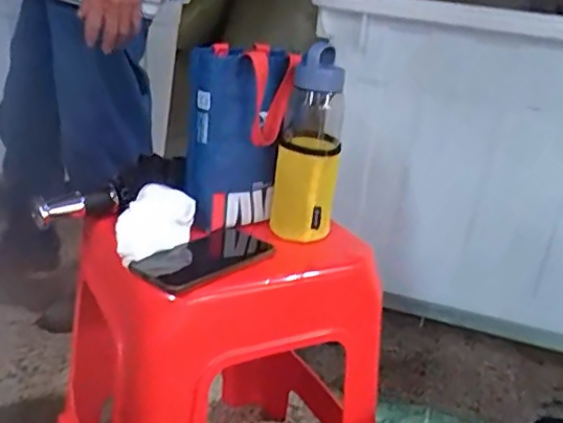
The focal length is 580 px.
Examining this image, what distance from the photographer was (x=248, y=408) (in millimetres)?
1100

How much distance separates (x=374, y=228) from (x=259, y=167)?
1.700 feet

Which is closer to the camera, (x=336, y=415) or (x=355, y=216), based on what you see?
(x=336, y=415)

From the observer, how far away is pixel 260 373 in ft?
3.43

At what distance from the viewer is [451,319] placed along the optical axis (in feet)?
3.90

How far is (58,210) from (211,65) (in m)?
0.24

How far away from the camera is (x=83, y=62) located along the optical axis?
1028mm

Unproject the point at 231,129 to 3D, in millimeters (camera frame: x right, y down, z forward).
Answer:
(-56, -93, 660)

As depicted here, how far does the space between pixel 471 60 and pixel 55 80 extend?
0.73 meters

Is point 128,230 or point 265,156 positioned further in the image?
point 265,156

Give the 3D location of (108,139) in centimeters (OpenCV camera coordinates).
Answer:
(-31.8, -13.2, 106.9)

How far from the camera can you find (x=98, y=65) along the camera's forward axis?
3.389ft

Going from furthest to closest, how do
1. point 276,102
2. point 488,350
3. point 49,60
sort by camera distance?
1. point 488,350
2. point 49,60
3. point 276,102

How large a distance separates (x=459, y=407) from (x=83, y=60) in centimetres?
98.4

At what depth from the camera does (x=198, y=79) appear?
0.64m

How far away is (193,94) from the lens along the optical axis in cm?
64.7

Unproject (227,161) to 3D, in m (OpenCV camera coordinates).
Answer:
(-0.062, -0.058, 0.674)

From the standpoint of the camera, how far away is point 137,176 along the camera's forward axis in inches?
27.94

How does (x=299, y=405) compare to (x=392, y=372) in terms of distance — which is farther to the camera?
(x=392, y=372)

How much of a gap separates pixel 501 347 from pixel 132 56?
1.02 meters

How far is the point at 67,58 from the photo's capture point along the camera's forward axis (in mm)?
1017

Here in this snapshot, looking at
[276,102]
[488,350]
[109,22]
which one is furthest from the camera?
[488,350]

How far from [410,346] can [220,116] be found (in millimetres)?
896
